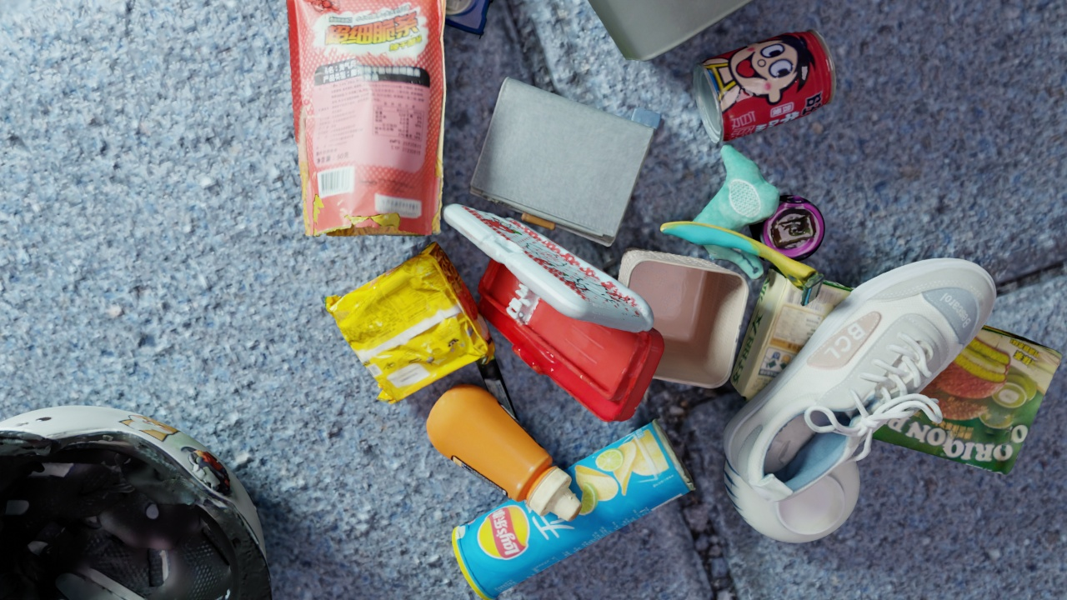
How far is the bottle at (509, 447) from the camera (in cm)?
64.7
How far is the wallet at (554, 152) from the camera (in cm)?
63.0
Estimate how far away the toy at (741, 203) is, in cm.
62.5
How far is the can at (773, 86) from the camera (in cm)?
60.2
